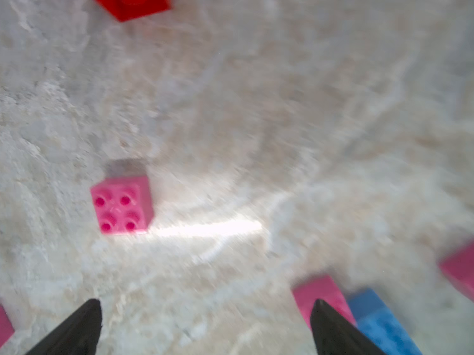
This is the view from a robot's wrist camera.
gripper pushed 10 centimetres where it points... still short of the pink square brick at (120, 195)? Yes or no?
No.
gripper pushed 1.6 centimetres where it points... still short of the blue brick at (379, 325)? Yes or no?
Yes.
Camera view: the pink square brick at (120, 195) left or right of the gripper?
Left.
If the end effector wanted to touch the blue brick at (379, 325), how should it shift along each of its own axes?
Right 11.9 centimetres, down 5.9 centimetres, forward 3.2 centimetres.
